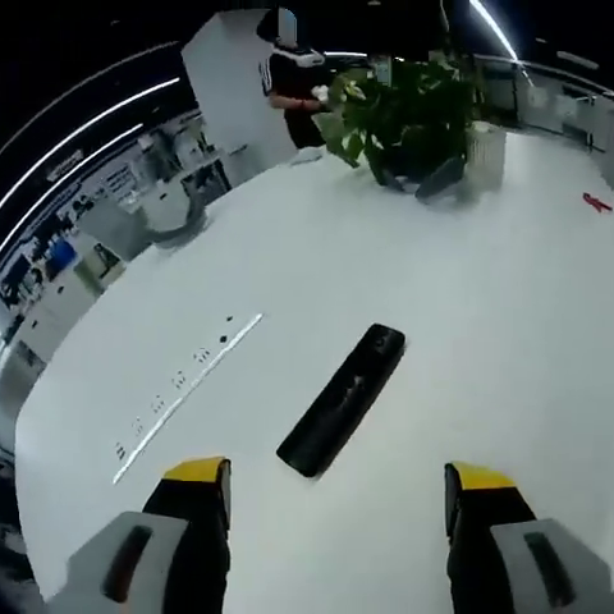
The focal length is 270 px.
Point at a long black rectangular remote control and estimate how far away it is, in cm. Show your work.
Location: (330, 421)
Endpoints: (327, 385), (364, 413)
Size in pixels = √((364 - 327)² + (413 - 385)²) = 46 px
Physical size ≈ 4.0 cm
Distance from the camera = focal length × physical size / size in pixels = 270 × 4.0 / 46 = 23.5 cm
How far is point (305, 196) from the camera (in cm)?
57.7
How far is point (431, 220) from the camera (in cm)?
40.6
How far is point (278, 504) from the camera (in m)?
0.182
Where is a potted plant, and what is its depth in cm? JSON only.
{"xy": [401, 114], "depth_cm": 37.4}
